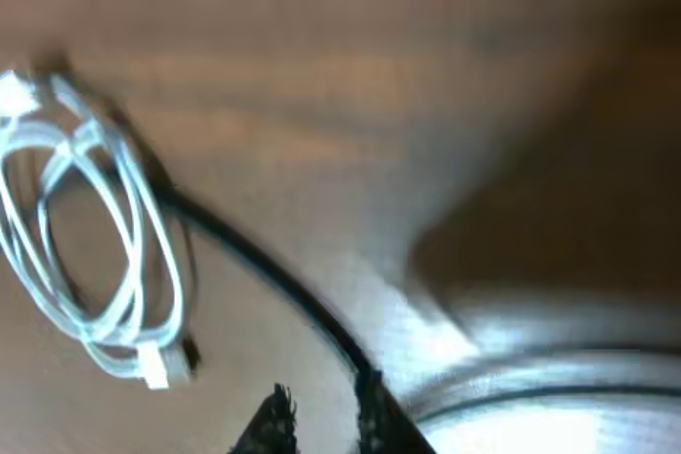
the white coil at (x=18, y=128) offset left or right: left: 114 millimeters
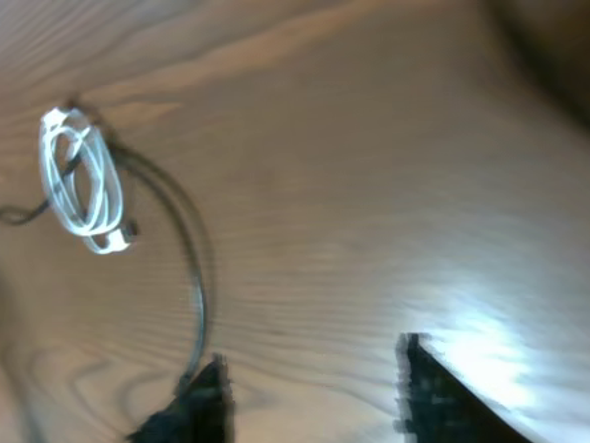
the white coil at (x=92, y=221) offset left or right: left: 165 millimeters
